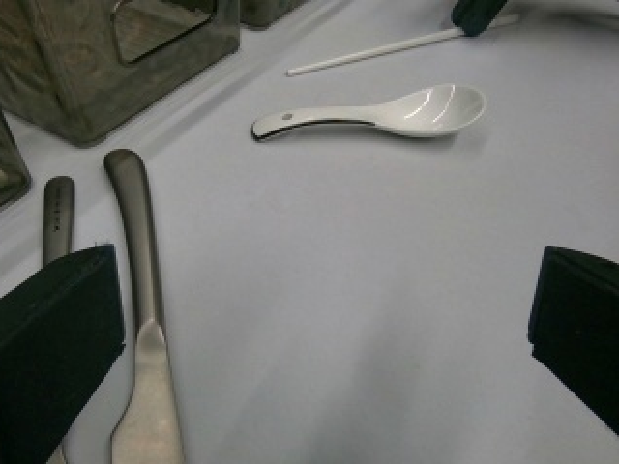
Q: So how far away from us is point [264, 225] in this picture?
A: It's 19.6 cm away.
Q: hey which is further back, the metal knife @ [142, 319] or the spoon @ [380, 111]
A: Probably the spoon.
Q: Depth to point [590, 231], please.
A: Close to 21.9 cm.
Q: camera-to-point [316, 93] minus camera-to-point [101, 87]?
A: That's about 7.0 cm.
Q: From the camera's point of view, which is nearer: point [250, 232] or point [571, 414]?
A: Point [571, 414], by the look of it.
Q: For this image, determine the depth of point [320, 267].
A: Around 18.5 cm.
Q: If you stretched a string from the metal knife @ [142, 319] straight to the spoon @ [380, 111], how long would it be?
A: approx 17.9 cm
